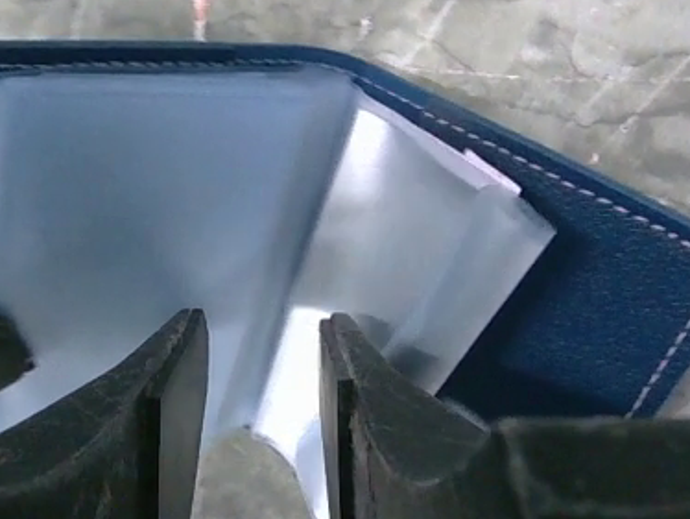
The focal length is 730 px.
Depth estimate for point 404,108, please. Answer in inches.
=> Around 5.3 in.
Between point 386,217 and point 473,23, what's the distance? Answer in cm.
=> My estimate is 4.0 cm.
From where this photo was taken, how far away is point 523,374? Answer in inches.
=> Roughly 5.8 in.
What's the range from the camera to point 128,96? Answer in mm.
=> Looks like 112 mm.
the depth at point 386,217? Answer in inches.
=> Looks like 5.7 in.
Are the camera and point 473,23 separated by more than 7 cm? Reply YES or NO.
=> YES.
